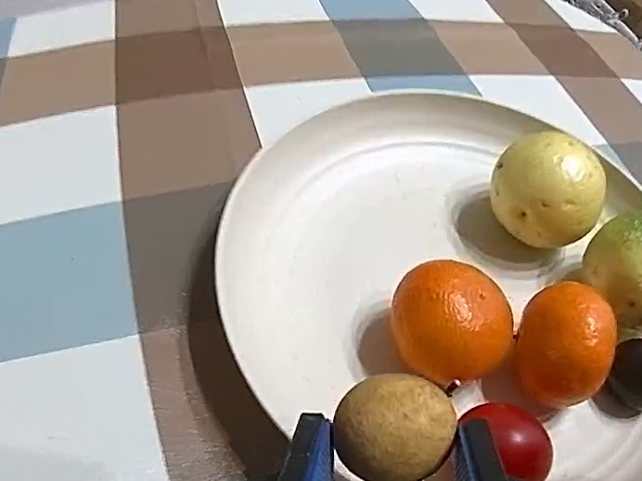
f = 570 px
> Sliding the dark plum straight sideways out of the frame, which way is the longer trip, left or right?
left
> Cropping away the half of the image with the dark plum, which half would be kept, left or right?
left
> If a photographer sorted just the yellow fruit at (x=546, y=189) and the brown round fruit at (x=396, y=430) into near and far layers, would the brown round fruit at (x=396, y=430) go in the foreground or the background?
the foreground
> When the brown round fruit at (x=396, y=430) and the yellow fruit at (x=546, y=189) are slid together sideways, which edge of the brown round fruit at (x=396, y=430) makes contact, left or right?
right
